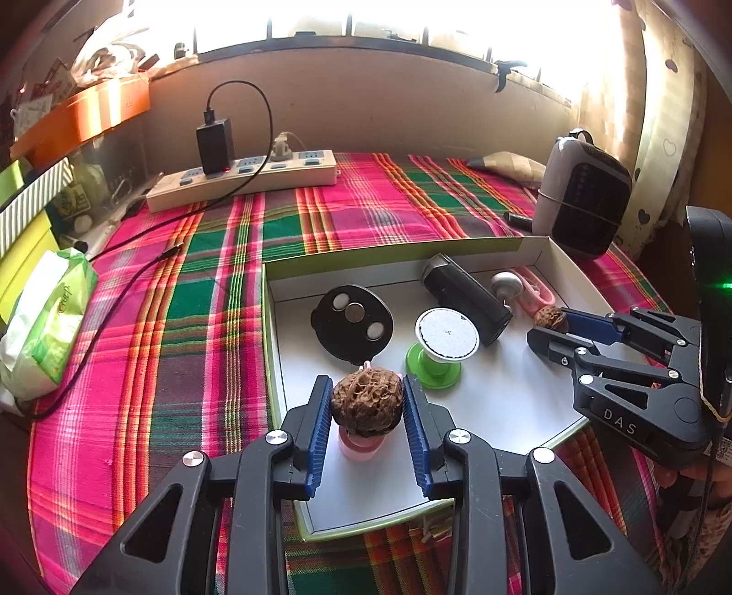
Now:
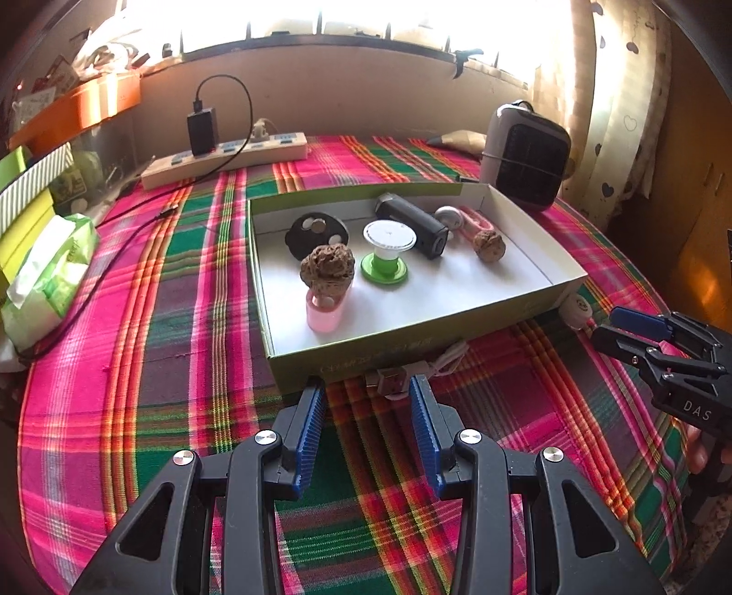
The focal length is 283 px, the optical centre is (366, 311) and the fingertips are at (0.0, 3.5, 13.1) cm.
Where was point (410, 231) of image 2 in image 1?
[471, 327]
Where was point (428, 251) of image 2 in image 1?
[486, 339]
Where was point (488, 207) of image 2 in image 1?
[546, 265]
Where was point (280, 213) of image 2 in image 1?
[306, 279]
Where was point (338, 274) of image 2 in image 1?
[381, 428]
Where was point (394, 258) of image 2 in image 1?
[449, 362]
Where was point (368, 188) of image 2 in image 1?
[416, 246]
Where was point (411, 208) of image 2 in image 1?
[469, 281]
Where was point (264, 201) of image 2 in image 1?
[287, 263]
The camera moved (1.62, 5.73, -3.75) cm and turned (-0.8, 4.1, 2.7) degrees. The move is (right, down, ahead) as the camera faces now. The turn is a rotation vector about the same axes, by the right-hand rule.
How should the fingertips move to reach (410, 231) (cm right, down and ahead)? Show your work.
In image 1: (471, 327)
Lens distortion: small
Without the rotation = (471, 327) rotated by (0.8, -4.1, -2.7) degrees = (449, 318)
Shift in y = 318 - 231 = 87 px
Pixels from centre = 318 - 311 = 7 px
Depth = (focal length * move down - pixels from centre * move ahead) / shift = (283 * 5.73 - 7 * (-3.75)) / 87 = (1621.59 - (-26.25)) / 87 = 1647.84 / 87 = 18.9 cm
Right of the camera ~ 3.1 cm
Down from the camera ~ -5.6 cm
Offset = (right, down, depth) - fingertips = (3.1, -5.6, 18.9) - (0.0, 3.5, 13.1) = (3.1, -9.1, 5.8) cm
Would the fingertips close on that exact spot? no
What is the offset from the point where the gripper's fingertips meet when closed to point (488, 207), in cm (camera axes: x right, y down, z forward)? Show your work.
In image 1: (546, 265)
Lens distortion: too large to triangulate
Estimated depth ~ 26.9 cm
Right of the camera ~ 13.2 cm
Down from the camera ~ -11.2 cm
Offset = (right, down, depth) - fingertips = (13.2, -11.2, 26.9) - (0.0, 3.5, 13.1) = (13.2, -14.7, 13.8) cm
Would the fingertips close on that exact spot? no
